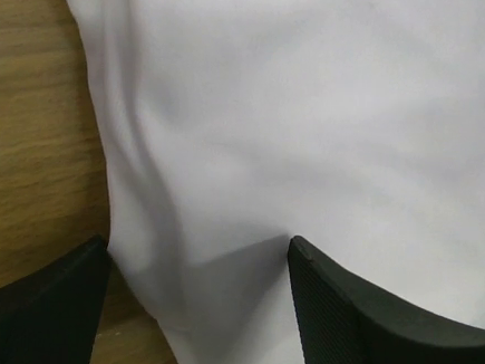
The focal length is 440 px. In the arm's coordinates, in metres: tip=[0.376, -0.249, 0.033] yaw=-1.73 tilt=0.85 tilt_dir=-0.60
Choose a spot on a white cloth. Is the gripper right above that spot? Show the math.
White cloth: pixel (346, 83)
Spot straight below the gripper: (194, 246)
Gap right in the picture ~ 0.051 m
Gap up in the picture ~ 0.055 m
Picture right, in the arm's axes = (cos(yaw), sin(yaw)) = (cos(-1.73), sin(-1.73)) = (-0.159, -0.987)
Picture up, in the arm's axes = (-sin(yaw), cos(yaw)) = (0.987, -0.159)
Move = gap right * picture right + gap up * picture up = 0.051 * (-0.159, -0.987) + 0.055 * (0.987, -0.159) = (0.046, -0.059) m
New position = tip + move = (0.376, -0.249) + (0.046, -0.059) = (0.422, -0.308) m
Length of the move = sqrt(0.046**2 + (-0.059)**2) = 0.075 m
Lined up (within 0.02 m)? 0.075 >= 0.02, so no
